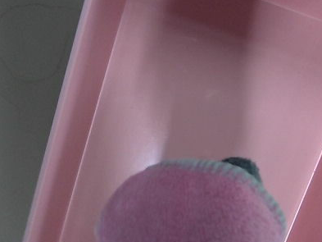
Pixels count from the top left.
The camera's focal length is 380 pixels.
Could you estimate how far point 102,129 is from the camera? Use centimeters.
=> Close to 35.7 centimeters.
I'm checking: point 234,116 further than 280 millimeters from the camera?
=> Yes
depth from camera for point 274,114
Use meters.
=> About 0.351 meters.
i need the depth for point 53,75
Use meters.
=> The depth is 0.352 meters.
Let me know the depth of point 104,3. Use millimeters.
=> The depth is 267 millimeters.
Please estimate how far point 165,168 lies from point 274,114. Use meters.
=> About 0.187 meters, straight-line.
